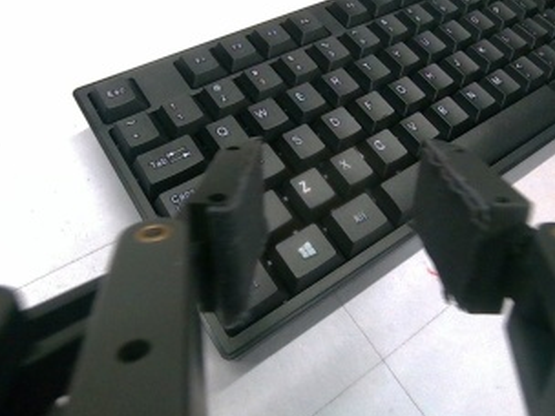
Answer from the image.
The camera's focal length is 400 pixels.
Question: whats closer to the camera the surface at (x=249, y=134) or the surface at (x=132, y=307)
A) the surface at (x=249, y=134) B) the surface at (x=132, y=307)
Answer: B) the surface at (x=132, y=307)

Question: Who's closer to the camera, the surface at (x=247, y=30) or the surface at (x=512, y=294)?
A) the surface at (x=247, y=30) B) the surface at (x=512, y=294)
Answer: B) the surface at (x=512, y=294)

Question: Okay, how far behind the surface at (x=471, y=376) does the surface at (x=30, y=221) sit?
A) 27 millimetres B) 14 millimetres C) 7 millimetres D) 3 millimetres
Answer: A) 27 millimetres

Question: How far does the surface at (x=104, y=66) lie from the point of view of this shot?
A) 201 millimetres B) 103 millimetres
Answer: A) 201 millimetres

